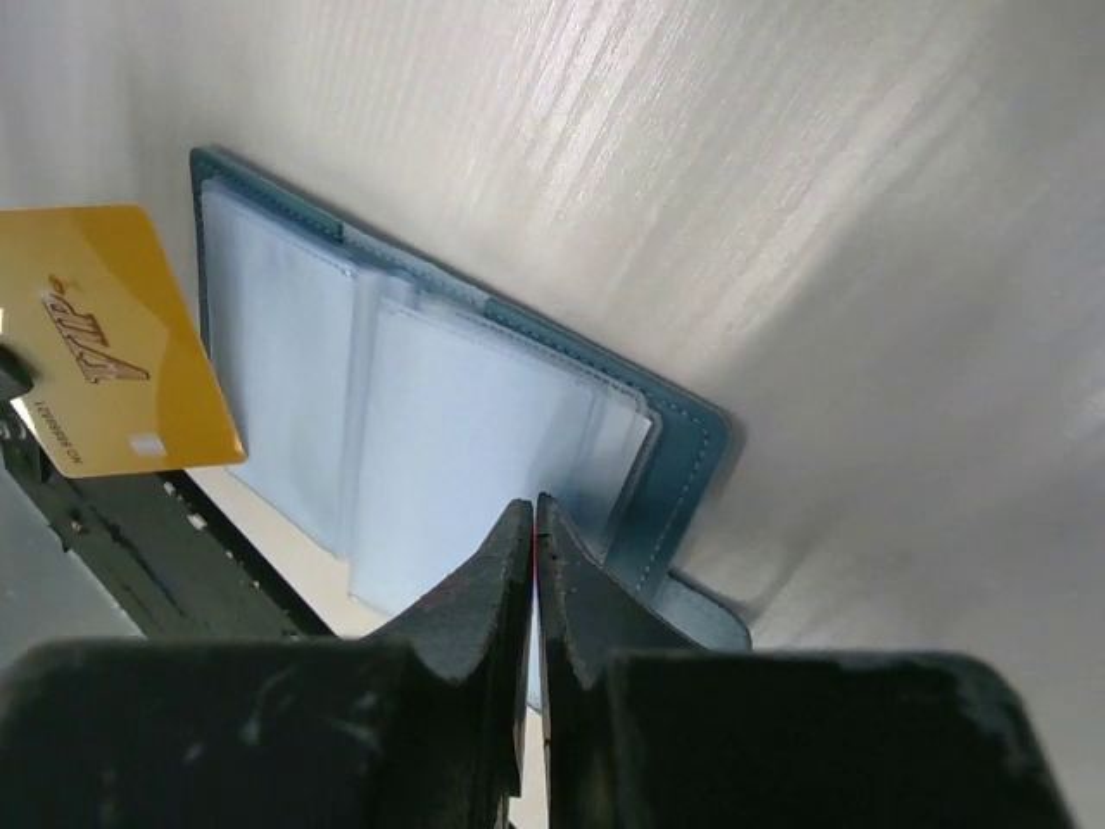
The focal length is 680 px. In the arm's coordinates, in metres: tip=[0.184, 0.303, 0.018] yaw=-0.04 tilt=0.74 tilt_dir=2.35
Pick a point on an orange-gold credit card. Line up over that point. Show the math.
Orange-gold credit card: at (125, 398)
Going straight down, the gripper lands at: (555, 497)
Gap right in the picture: about -0.121 m
Gap up in the picture: about 0.008 m
Picture right, in the arm's axes = (cos(yaw), sin(yaw)) = (cos(-0.04), sin(-0.04)) = (0.999, -0.040)
Picture up, in the arm's axes = (-sin(yaw), cos(yaw)) = (0.040, 0.999)
Move = gap right * picture right + gap up * picture up = -0.121 * (0.999, -0.040) + 0.008 * (0.040, 0.999) = (-0.121, 0.013) m
Goal = tip + move = (0.184, 0.303) + (-0.121, 0.013) = (0.063, 0.316) m
Length of the move = sqrt((-0.121)^2 + 0.013^2) = 0.122 m
Lined up to begin with (within 0.02 m)? 0.122 >= 0.02, so no
